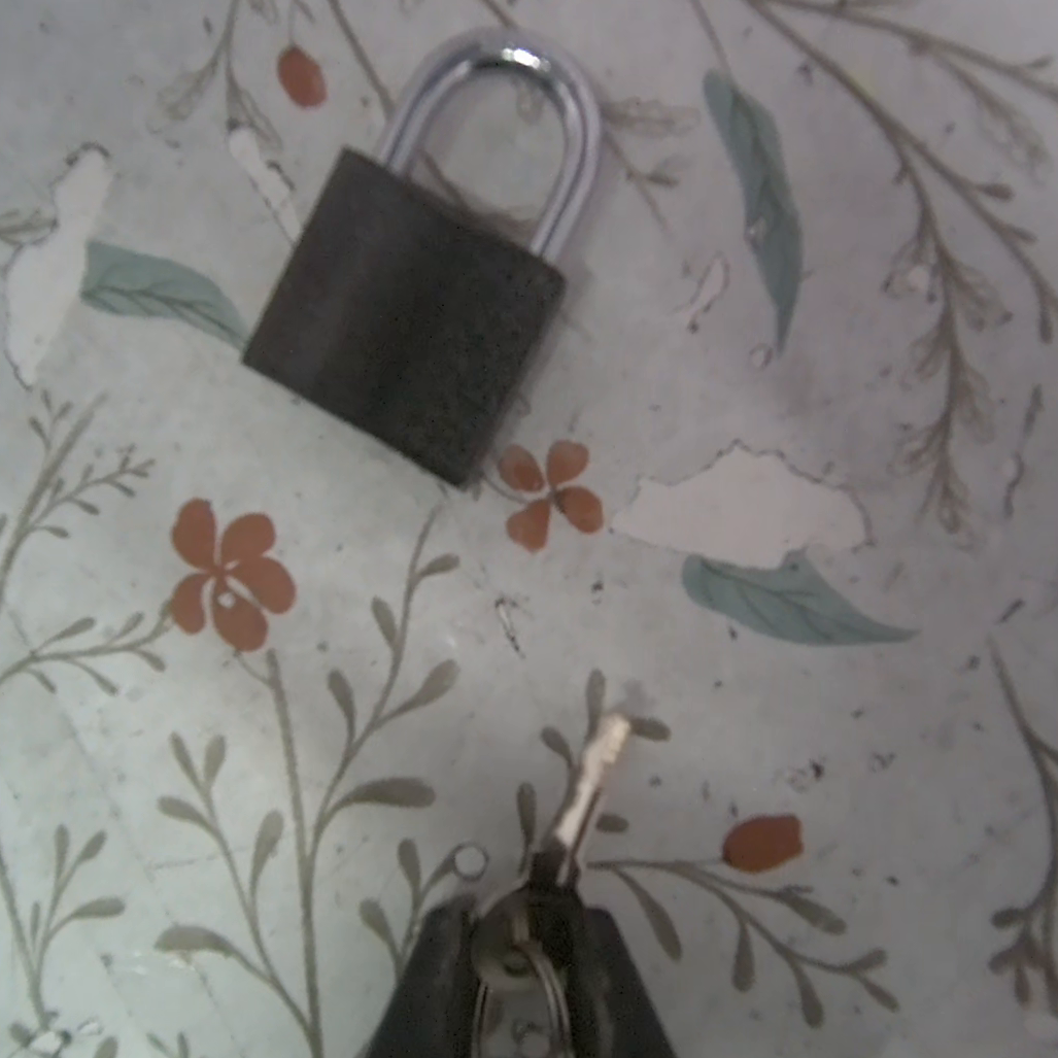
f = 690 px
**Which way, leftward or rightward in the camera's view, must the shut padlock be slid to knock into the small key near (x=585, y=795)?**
Rightward.

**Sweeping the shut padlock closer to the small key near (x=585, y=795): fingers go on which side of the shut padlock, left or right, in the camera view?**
Left.

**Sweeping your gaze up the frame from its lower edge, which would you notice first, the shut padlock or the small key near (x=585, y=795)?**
The small key.

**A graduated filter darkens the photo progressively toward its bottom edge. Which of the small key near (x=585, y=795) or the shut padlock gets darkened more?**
The small key.

